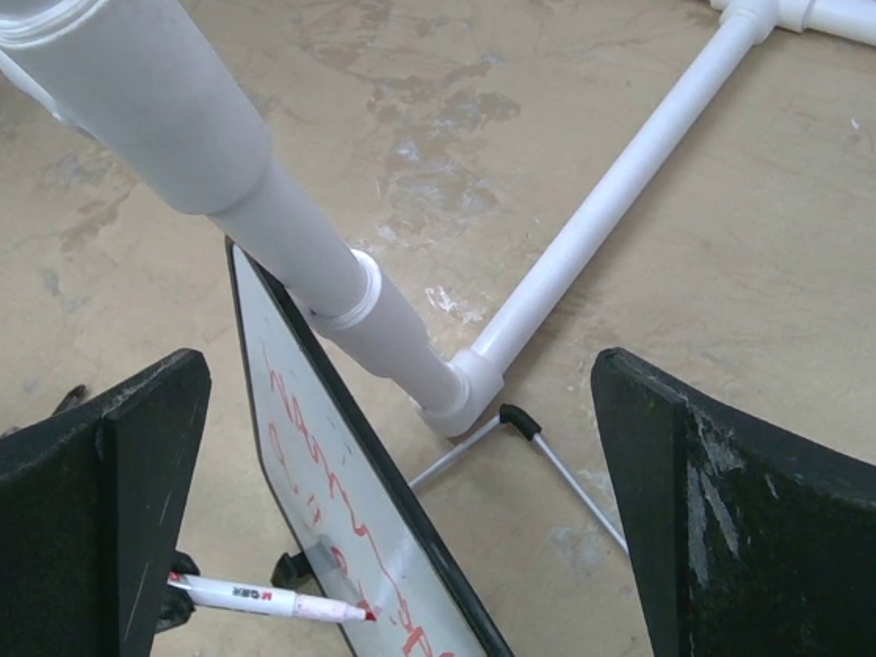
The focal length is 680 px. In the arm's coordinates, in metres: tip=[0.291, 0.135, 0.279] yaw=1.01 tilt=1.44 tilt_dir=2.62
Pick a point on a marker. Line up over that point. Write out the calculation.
Marker: pixel (221, 595)
Where the gripper would land: (547, 618)
Gap right in the picture ≈ -0.107 m
Gap up in the picture ≈ -0.009 m (as if seen from straight overhead; perspective puts the point's pixel above the landing spot)
Picture right, in the arm's axes = (cos(yaw), sin(yaw)) = (cos(1.01), sin(1.01)) = (0.532, 0.847)
Picture up, in the arm's axes = (-sin(yaw), cos(yaw)) = (-0.847, 0.532)
Move = gap right × picture right + gap up × picture up = -0.107 × (0.532, 0.847) + (-0.009) × (-0.847, 0.532) = (-0.049, -0.095) m
New position = tip + move = (0.291, 0.135) + (-0.049, -0.095) = (0.242, 0.040) m
Length of the move = √((-0.049)² + (-0.095)²) = 0.107 m
Lined up before the move (within 0.02 m)? 0.107 ≥ 0.02, so no
